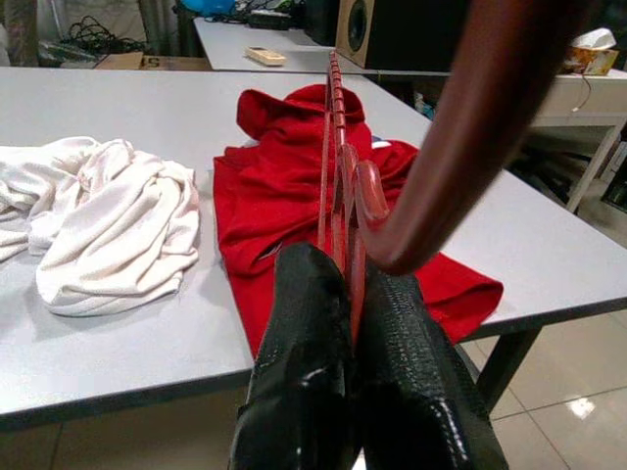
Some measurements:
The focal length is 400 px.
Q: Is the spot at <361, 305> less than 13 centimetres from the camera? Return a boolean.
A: True
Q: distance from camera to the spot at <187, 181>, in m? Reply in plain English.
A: From the viewpoint of this photo, the spot at <187, 181> is 0.329 metres away.
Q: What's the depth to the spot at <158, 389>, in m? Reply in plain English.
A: The z-distance from the camera to the spot at <158, 389> is 0.222 metres.
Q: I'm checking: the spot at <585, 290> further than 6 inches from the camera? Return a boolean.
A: True
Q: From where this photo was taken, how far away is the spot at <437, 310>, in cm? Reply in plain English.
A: From the viewpoint of this photo, the spot at <437, 310> is 27.2 centimetres away.
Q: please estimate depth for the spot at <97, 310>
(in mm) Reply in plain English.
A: The estimated depth of the spot at <97, 310> from the camera is 251 millimetres.
